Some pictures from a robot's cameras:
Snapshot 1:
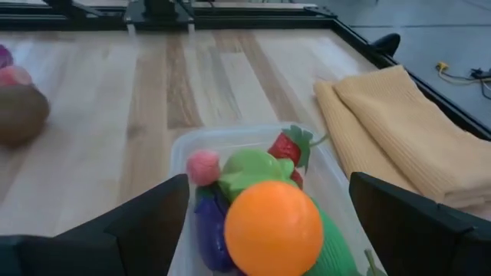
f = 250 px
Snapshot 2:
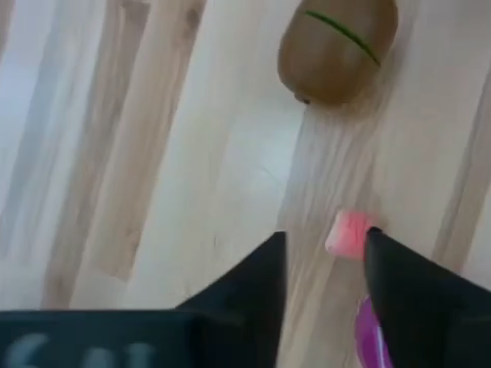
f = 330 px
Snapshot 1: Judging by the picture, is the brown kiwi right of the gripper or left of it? Left
